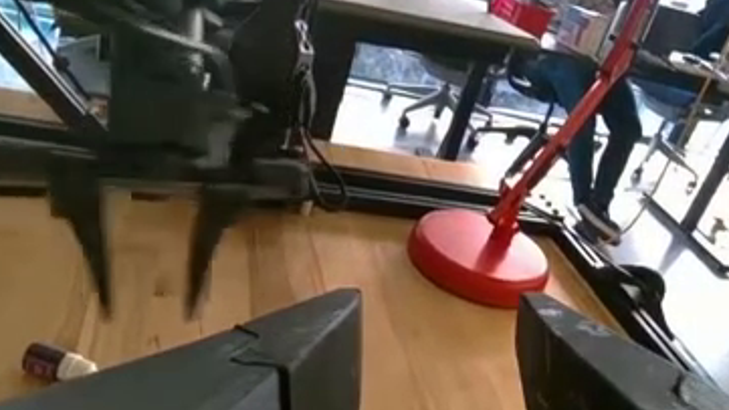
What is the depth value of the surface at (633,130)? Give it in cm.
308.8
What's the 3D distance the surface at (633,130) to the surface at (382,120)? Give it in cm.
121.8
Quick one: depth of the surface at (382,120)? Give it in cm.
332.3
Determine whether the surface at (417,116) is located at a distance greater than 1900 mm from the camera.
Yep
